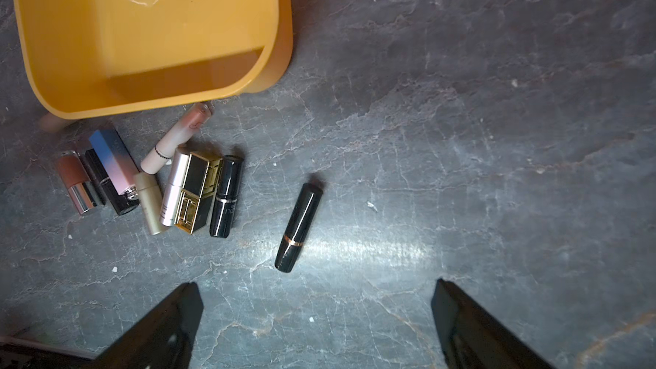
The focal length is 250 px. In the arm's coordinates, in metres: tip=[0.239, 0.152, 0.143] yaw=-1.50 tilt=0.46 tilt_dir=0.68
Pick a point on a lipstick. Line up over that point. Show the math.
Lipstick: at (309, 197)
Where the gripper would land: (356, 203)
Error right in the picture ≈ -0.039 m
Error up in the picture ≈ 0.006 m
Picture right, in the arm's axes = (cos(yaw), sin(yaw)) = (cos(-1.50), sin(-1.50)) = (0.071, -0.997)
Picture up, in the arm's axes = (-sin(yaw), cos(yaw)) = (0.997, 0.071)
Move = error right × picture right + error up × picture up = -0.039 × (0.071, -0.997) + 0.006 × (0.997, 0.071) = (0.003, 0.039) m
Target = tip + move = (0.239, 0.152) + (0.003, 0.039) = (0.242, 0.191) m
Distance to move = √(0.003² + 0.039²) = 0.039 m
Already lined up (within 0.02 m)? 0.039 ≥ 0.02, so no
